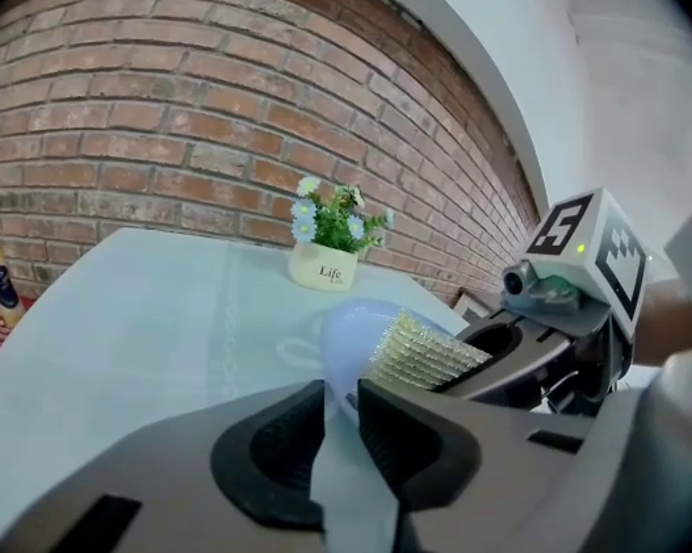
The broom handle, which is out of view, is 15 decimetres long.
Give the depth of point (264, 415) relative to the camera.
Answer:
5.8 cm
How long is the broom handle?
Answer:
15 decimetres
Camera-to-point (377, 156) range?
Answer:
44.7 cm
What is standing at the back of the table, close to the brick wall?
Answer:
It is a small cream pot of blue and white flowers with green leaves.
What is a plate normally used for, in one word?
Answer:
Eating
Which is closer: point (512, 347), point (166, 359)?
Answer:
Point (512, 347)
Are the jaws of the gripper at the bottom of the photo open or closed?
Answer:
The gripper's jaws are nearly closed, with only a narrow gap between them.
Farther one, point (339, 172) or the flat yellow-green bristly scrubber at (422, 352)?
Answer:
Point (339, 172)
